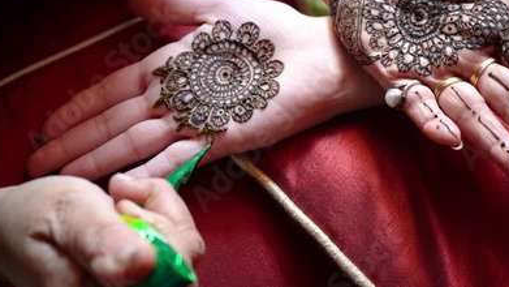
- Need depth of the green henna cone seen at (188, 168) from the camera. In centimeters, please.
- Its depth is about 49.1 cm.
